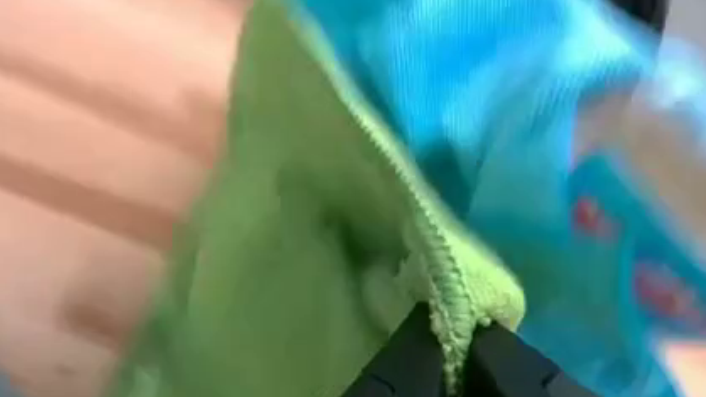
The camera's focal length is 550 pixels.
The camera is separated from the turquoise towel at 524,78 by 196 mm.
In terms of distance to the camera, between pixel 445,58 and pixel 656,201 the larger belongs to pixel 445,58.
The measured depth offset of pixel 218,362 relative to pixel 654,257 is 53 mm.
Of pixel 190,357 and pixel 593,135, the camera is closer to pixel 593,135.
